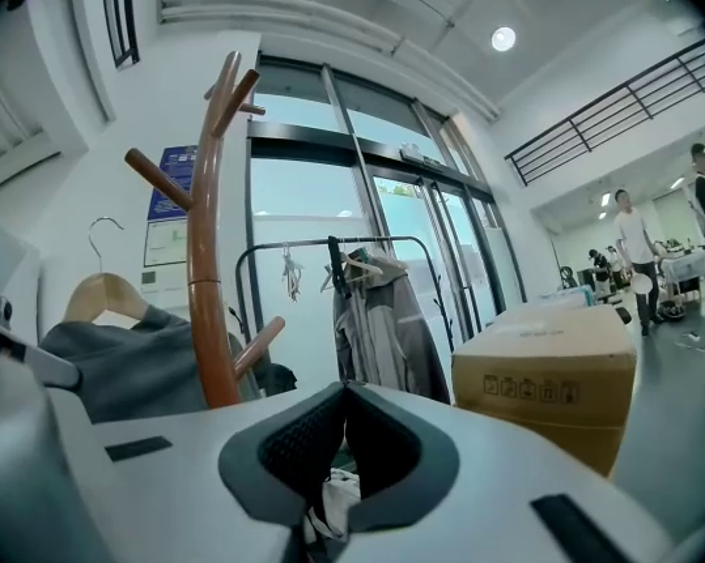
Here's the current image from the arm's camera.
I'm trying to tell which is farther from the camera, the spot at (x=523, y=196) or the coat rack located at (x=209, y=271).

Between the spot at (x=523, y=196) and the coat rack located at (x=209, y=271), the object deeper in the scene is the spot at (x=523, y=196).

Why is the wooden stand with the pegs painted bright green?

It isn't green; the stand with the pegs is a reddish brown.

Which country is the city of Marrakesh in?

Morocco

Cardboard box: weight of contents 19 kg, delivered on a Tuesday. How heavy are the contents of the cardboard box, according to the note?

The note says the contents of the cardboard box weigh 19 kg.

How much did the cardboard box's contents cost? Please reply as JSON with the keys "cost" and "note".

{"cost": null, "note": "The photo can't show what the contents cost."}

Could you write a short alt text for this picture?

A fisheye view of a bright indoor space with hanging clothes, a cardboard box and tall glass doors.

